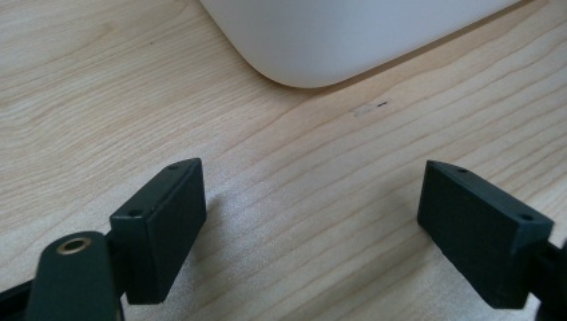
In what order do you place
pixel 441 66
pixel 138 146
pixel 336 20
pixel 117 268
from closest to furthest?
pixel 117 268 → pixel 336 20 → pixel 138 146 → pixel 441 66

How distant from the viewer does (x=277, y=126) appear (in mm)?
122

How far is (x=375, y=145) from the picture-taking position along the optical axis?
118mm

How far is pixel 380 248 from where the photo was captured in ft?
0.32

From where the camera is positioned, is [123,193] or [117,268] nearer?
[117,268]

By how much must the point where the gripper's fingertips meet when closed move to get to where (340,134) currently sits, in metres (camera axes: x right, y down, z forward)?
(0.014, -0.018, 0.007)

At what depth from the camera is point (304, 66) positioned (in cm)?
11.1

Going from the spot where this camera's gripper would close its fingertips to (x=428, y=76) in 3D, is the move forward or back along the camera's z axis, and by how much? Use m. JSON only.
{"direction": "forward", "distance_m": 0.022}

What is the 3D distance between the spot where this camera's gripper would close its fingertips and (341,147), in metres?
0.02

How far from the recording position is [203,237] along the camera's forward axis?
10.0 centimetres

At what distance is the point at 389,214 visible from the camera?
0.342 feet

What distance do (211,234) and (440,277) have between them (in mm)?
78

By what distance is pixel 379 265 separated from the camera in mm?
96

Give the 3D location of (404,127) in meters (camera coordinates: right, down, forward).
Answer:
(0.051, -0.014, 0.122)

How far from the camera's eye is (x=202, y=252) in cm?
9.8

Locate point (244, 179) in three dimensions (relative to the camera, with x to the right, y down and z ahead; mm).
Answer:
(-15, 7, 111)

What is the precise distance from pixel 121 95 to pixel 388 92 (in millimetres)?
120

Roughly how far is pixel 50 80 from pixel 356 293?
0.16m

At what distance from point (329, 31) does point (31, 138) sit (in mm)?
126

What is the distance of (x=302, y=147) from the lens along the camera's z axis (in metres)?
0.12

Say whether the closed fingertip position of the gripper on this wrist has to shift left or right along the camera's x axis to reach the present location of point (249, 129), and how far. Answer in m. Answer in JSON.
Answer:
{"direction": "left", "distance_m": 0.024}

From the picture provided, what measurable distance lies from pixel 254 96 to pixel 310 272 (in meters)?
0.08

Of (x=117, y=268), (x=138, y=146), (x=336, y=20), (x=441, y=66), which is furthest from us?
(x=441, y=66)

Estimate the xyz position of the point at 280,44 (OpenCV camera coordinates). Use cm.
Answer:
(-0.1, -4.2, 10.6)

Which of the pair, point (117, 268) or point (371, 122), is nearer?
point (117, 268)

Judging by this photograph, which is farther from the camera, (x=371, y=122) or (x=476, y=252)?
(x=371, y=122)

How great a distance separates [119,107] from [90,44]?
0.05 m
